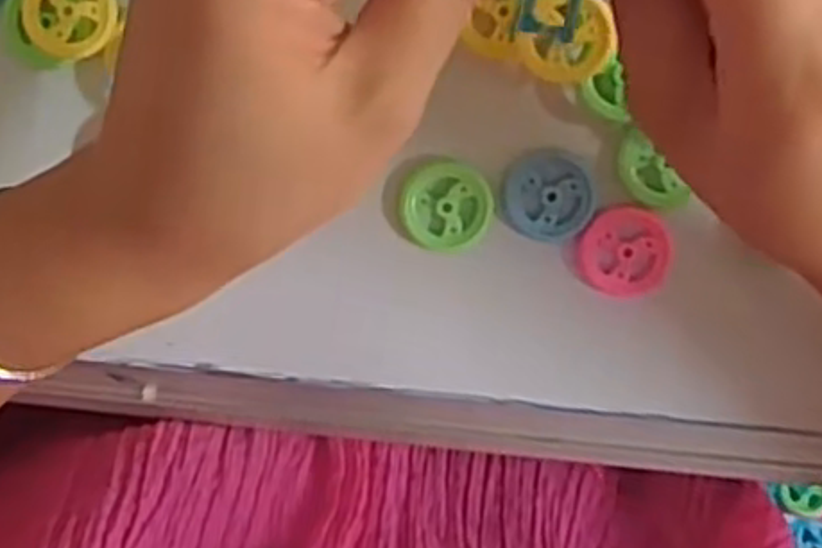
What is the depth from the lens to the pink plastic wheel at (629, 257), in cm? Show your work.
Opposite edges: (573, 251), (672, 251)
True size across the view ≈ 3.2 cm
Size in pixels = 672 − 573 = 99 px
Focal length ≈ 1100 px
Distance = focal length × true size / size in pixels = 1100 × 3.2 / 99 = 35.6 cm
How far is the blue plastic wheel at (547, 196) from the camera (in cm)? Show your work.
Opposite edges: (498, 196), (594, 196)
True size across the view ≈ 3.1 cm
Size in pixels = 594 − 498 = 96 px
Distance = focal length × true size / size in pixels = 1100 × 3.1 / 96 = 35.5 cm
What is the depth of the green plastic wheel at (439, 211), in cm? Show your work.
Opposite edges: (395, 205), (494, 205)
True size across the view ≈ 3.2 cm
Size in pixels = 494 − 395 = 99 px
Distance = focal length × true size / size in pixels = 1100 × 3.2 / 99 = 35.6 cm
